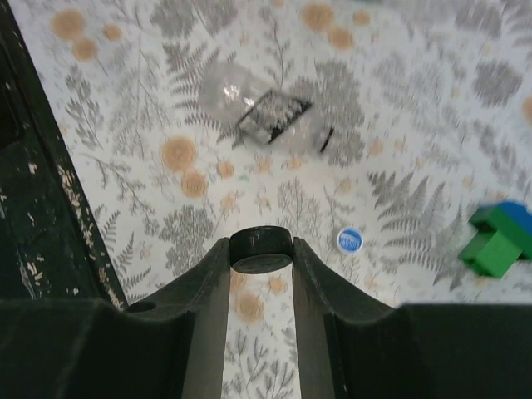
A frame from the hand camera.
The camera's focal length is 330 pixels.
Does sliding the black round plastic cap at 261,249 across to the blue cap at 350,240 bring it closer to the camera or take it farther from the camera?
=> Farther.
To bring the black round plastic cap at 261,249 to the blue cap at 350,240, should the robot move it toward the left or the right side of the image?
=> Right.
In this gripper camera view, is the blue cap at 350,240 too wide to fit between fingers that open to 1.5 cm? Write 1 for yes and 0 for no.
=> 1
